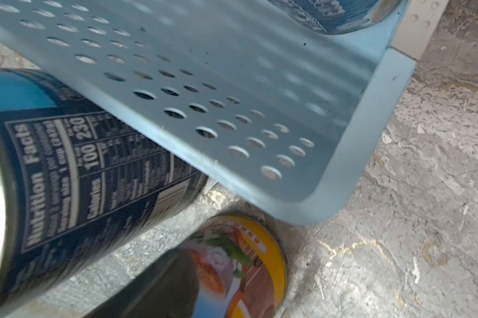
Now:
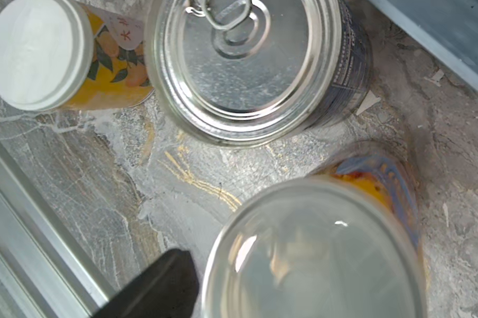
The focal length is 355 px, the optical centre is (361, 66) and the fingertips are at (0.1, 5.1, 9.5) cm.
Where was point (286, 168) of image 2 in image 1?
[138, 271]
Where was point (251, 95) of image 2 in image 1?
out of view
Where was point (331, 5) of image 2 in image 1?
out of view
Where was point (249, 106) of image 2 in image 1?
out of view
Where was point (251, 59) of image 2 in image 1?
out of view
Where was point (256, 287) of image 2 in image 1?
out of view
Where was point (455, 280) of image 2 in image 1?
out of view
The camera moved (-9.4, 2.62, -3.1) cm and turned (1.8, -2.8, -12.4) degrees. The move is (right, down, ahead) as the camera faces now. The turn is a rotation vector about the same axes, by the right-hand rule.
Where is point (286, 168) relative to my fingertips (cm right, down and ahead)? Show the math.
Match in image 1: (138, 271)
Lens distortion: small
Corrected for the turn = (138, 271) rotated by (-1.8, 2.8, 12.4) degrees = (119, 229)
Disparity in x = 119 − 286 = -167 px
Pixels from centre = 119 − 361 = -242 px
Depth = (focal length × move right − pixels from centre × move ahead) / disparity = (355 × (-9.4) − (-242) × (-3.1)) / (-167) = (-3337 − 750.2) / (-167) = -4087.2 / (-167) = 24.5 cm
Right of the camera ≈ -5.2 cm
Down from the camera ≈ 6.6 cm
Offset = (right, down, depth) − fingertips = (-5.2, 6.6, 24.5) − (0.1, 5.1, 9.5) = (-5.3, 1.5, 15.0) cm
If I closed now, would that point be between the fingertips? no
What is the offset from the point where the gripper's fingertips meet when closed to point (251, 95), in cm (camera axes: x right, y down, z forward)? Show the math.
Match in image 1: out of view, so can't triangulate
Estimated depth ≈ 14.5 cm
Right of the camera = (x − centre x) × depth / focal length = (251 − 361) × 14.5 / 355 = -4.5 cm
Down from the camera = (y − centre y) × depth / focal length = (95 − 66) × 14.5 / 355 = 1.2 cm
Offset = (right, down, depth) − fingertips = (-4.5, 1.2, 14.5) − (0.1, 5.1, 9.5) = (-4.6, -3.9, 5.0) cm
If I closed now, would that point be between the fingertips? no
